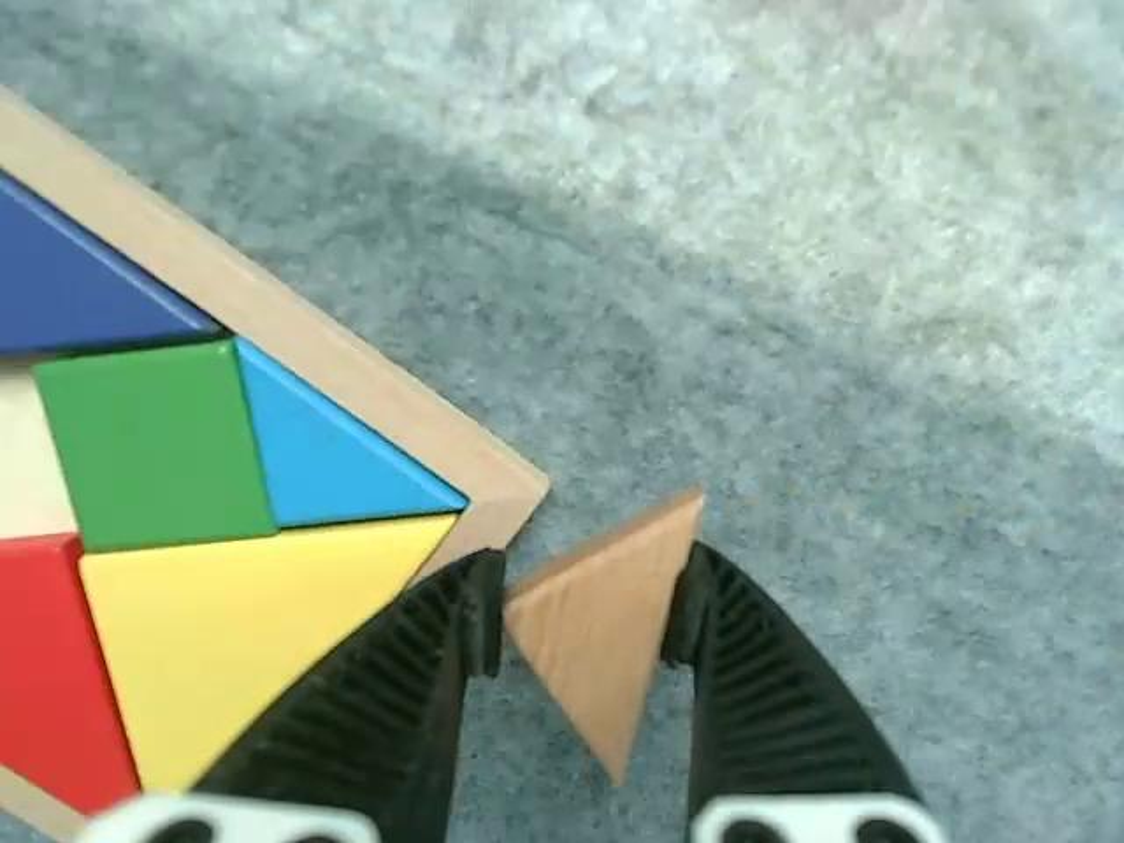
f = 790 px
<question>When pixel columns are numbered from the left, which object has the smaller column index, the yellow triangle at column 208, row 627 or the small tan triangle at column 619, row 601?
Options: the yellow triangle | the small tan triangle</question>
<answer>the yellow triangle</answer>
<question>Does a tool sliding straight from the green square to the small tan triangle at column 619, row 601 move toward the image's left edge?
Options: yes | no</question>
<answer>no</answer>
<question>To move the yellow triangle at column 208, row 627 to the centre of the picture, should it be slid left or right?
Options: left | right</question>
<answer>right</answer>
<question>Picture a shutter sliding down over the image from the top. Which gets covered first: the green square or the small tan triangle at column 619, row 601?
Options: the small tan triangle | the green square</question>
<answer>the green square</answer>
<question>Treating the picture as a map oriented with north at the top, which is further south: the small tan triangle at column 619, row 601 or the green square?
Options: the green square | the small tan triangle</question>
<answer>the small tan triangle</answer>
